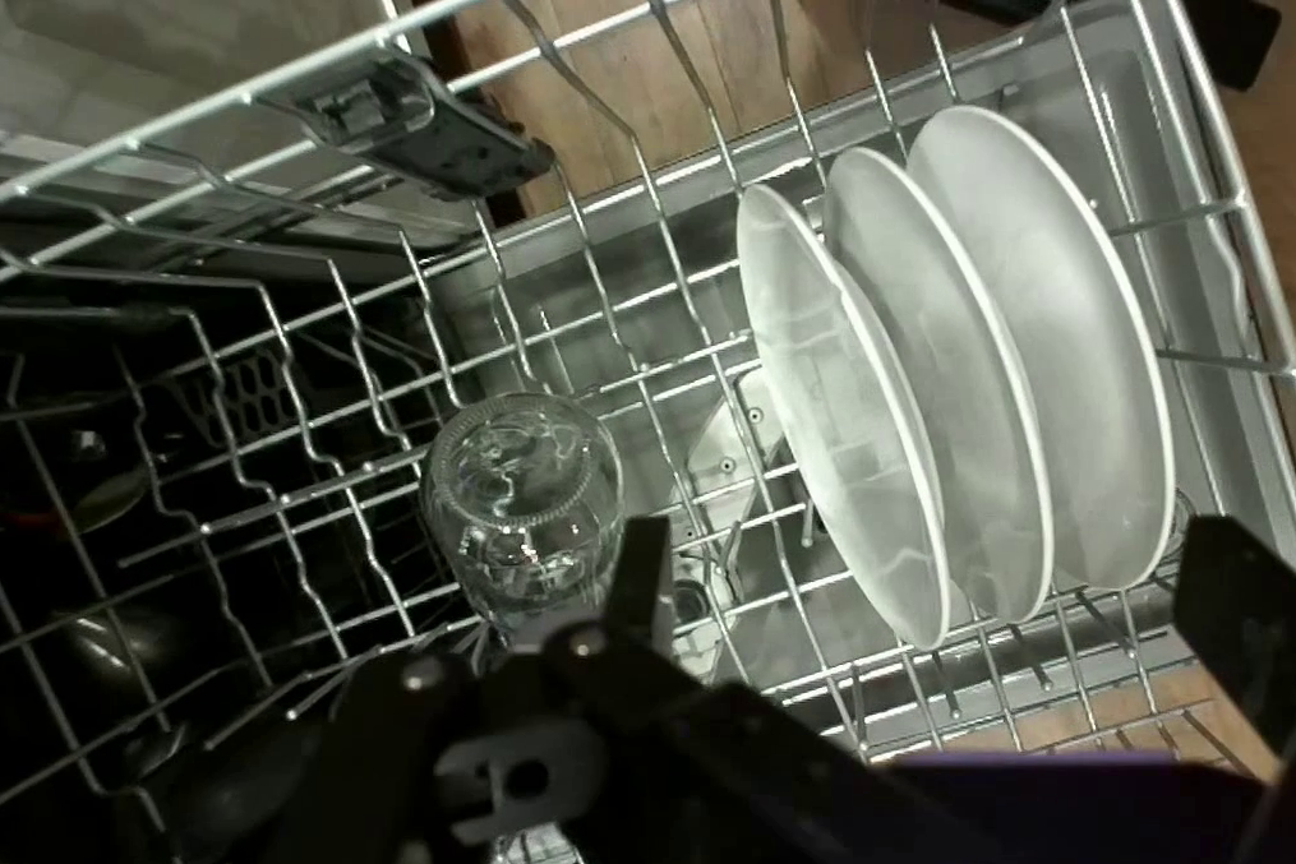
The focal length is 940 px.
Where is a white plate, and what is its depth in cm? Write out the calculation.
Pixel: (986, 174)
Opposite edges: (974, 107), (1149, 571)
Span in pixels = √((1149 − 974)² + (571 − 107)²) = 496 px
Physical span ≈ 17.1 cm
Depth = focal length × physical span / span in pixels = 940 × 17.1 / 496 = 32.4 cm
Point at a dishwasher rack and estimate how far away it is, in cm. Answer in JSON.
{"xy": [220, 336], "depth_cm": 50.0}
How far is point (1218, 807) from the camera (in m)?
0.089
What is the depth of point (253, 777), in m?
0.476
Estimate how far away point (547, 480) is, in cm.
35.2
